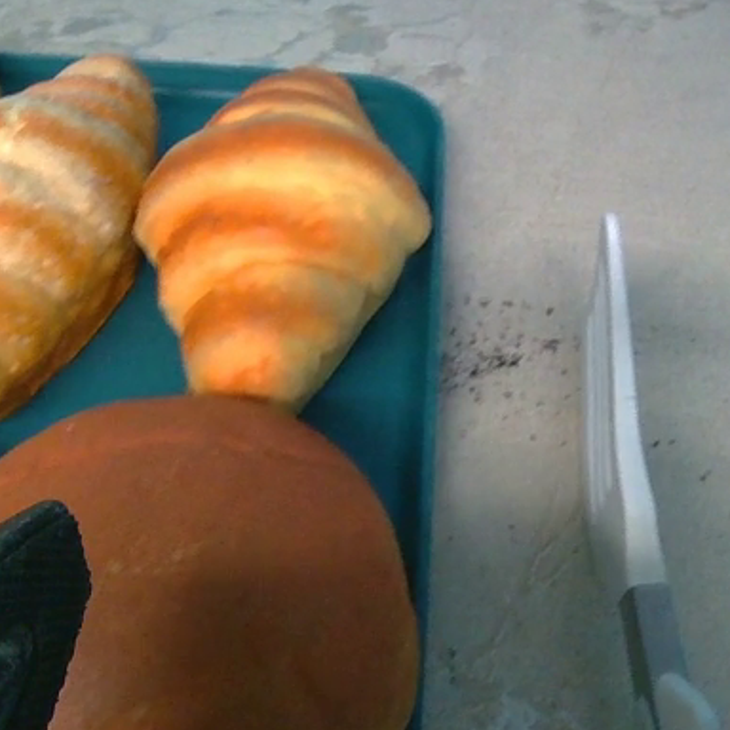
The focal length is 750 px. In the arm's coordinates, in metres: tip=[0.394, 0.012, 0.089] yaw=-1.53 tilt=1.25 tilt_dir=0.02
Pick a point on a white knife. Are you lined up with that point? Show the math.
White knife: pixel (618, 441)
Going straight down, the gripper lands at: (424, 670)
Offset right in the picture ≈ 0.039 m
Offset up in the picture ≈ 0.038 m
Picture right, in the arm's axes = (cos(yaw), sin(yaw)) = (cos(-1.53), sin(-1.53)) = (0.041, -0.999)
Picture up, in the arm's axes = (-sin(yaw), cos(yaw)) = (0.999, 0.041)
Move = offset right * picture right + offset up * picture up = 0.039 * (0.041, -0.999) + 0.038 * (0.999, 0.041) = (0.040, -0.037) m
New position = tip + move = (0.394, 0.012) + (0.040, -0.037) = (0.434, -0.025) m
Length of the move = sqrt(0.040^2 + (-0.037)^2) = 0.054 m
Lined up (within 0.02 m)? 0.054 >= 0.02, so no
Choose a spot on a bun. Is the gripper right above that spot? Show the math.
Bun: pixel (166, 592)
Going straight down, the gripper lands at: (424, 670)
Offset right in the picture ≈ -0.042 m
Offset up in the picture ≈ 0.003 m
Picture right, in the arm's axes = (cos(yaw), sin(yaw)) = (cos(-1.53), sin(-1.53)) = (0.041, -0.999)
Picture up, in the arm's axes = (-sin(yaw), cos(yaw)) = (0.999, 0.041)
Move = offset right * picture right + offset up * picture up = -0.042 * (0.041, -0.999) + 0.003 * (0.999, 0.041) = (0.001, 0.042) m
New position = tip + move = (0.394, 0.012) + (0.001, 0.042) = (0.395, 0.054) m
Length of the move = sqrt(0.001^2 + 0.042^2) = 0.042 m
Lined up (within 0.02 m)? 0.042 >= 0.02, so no
